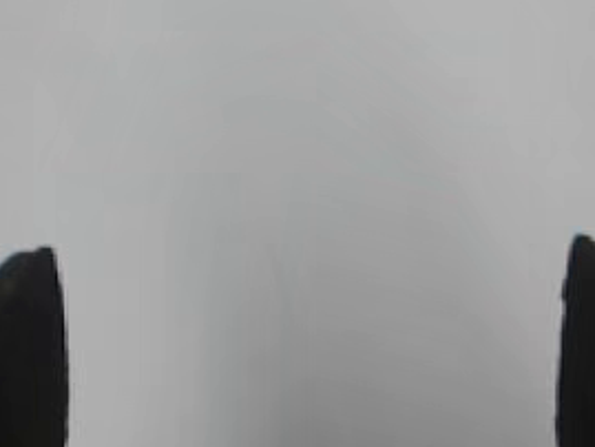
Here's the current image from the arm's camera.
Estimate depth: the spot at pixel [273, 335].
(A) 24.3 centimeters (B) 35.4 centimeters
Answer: (B)
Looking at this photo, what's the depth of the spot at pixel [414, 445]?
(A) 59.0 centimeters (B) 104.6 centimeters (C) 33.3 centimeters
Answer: (C)
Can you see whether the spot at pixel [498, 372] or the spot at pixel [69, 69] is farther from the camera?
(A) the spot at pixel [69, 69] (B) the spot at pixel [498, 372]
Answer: (A)
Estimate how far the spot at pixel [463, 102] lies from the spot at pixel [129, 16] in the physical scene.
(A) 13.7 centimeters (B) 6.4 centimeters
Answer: (A)
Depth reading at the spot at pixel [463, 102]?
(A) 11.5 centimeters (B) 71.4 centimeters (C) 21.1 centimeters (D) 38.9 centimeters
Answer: (D)
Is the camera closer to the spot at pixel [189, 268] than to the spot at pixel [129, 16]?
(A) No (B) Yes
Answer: (B)
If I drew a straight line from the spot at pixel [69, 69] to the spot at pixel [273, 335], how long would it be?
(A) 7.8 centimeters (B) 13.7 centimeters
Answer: (B)
